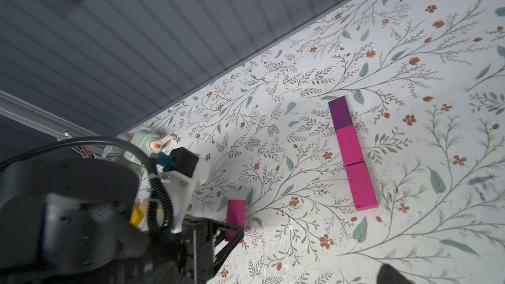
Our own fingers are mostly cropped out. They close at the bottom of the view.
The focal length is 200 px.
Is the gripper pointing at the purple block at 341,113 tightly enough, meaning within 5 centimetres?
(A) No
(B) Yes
A

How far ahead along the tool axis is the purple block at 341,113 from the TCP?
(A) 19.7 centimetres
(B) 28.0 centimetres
B

